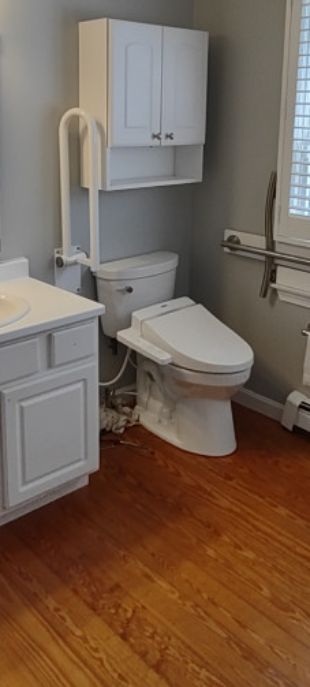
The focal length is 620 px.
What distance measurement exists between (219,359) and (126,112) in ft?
3.49

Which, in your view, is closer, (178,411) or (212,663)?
(212,663)

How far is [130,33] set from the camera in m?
2.30

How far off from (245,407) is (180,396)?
592 millimetres

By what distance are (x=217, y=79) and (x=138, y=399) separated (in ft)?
5.17

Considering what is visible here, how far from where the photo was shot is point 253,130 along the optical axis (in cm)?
275

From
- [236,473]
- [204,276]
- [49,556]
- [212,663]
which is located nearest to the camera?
[212,663]

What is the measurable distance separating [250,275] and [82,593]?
5.20 ft

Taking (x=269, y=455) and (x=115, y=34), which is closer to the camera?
(x=115, y=34)

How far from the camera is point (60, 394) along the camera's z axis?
2210 millimetres

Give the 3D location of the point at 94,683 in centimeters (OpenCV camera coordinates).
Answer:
(-16, 85, 177)

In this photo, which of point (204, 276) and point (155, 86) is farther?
point (204, 276)

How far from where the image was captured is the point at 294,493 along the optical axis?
257cm

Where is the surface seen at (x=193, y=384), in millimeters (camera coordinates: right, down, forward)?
(151, 151, 2588)

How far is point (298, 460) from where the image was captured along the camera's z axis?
2785mm

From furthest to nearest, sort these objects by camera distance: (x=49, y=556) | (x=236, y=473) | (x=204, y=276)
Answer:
1. (x=204, y=276)
2. (x=236, y=473)
3. (x=49, y=556)

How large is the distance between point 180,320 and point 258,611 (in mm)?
1191

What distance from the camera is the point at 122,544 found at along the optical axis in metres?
2.25

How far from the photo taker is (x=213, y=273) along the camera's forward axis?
3182mm

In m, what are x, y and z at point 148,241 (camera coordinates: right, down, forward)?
(-0.03, -0.51, 3.03)

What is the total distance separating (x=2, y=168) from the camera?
2290 millimetres

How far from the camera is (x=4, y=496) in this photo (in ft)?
7.14

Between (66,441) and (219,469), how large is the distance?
72 centimetres
